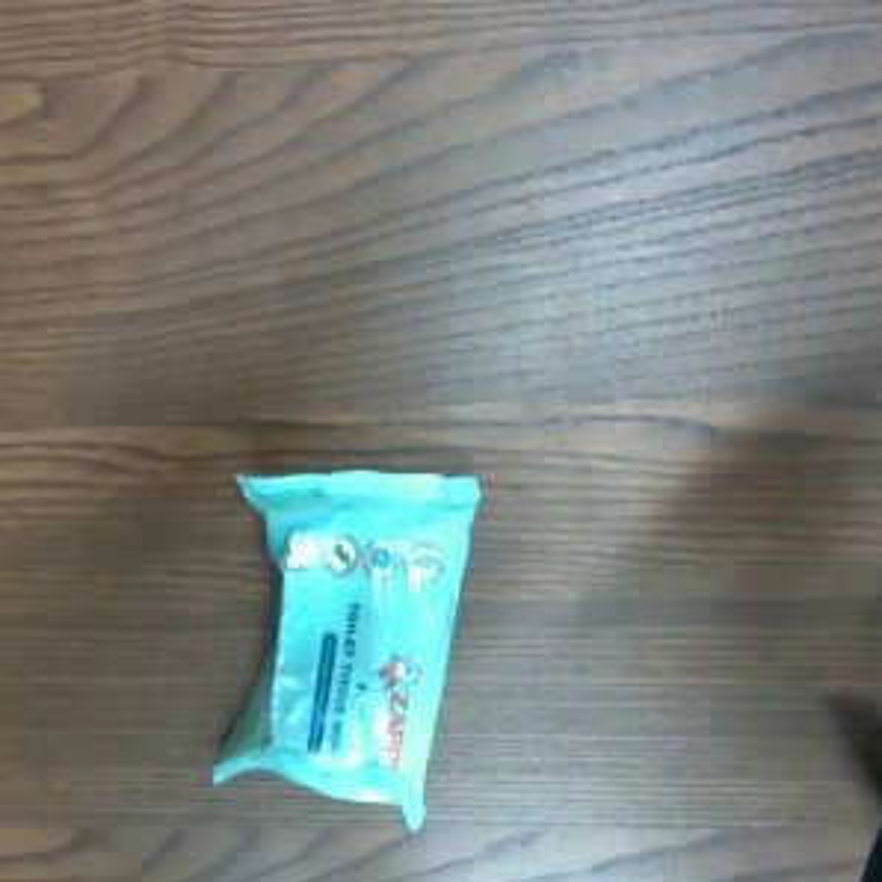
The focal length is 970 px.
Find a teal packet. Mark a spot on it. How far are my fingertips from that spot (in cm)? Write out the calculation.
Where the fingertips would meet: at (328, 875), depth ≈ 9.5 cm
Teal packet: at (368, 531), depth ≈ 34.3 cm
Forward = object depth - fingertip depth = 34.3 - 9.5 = 24.8 cm
Right of the fingertips ≈ 1.2 cm
Down from the fingertips ≈ -3.5 cm
Distance = sqrt(forward^2 + right^2 + down^2) = sqrt(24.8^2 + 1.2^2 + (-3.5)^2) = 25.1 cm
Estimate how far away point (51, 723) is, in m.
0.381
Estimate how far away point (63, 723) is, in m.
0.381
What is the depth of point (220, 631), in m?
0.368
